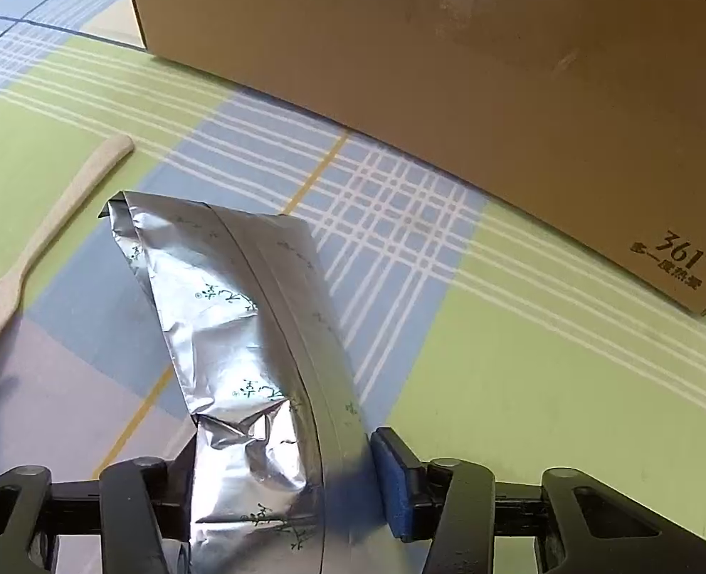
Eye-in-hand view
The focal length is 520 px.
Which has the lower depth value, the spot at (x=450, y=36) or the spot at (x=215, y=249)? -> That would be the spot at (x=215, y=249).
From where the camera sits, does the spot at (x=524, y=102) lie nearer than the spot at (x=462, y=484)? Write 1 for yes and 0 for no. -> 0
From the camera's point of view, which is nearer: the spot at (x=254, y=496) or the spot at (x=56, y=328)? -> Should be the spot at (x=254, y=496).
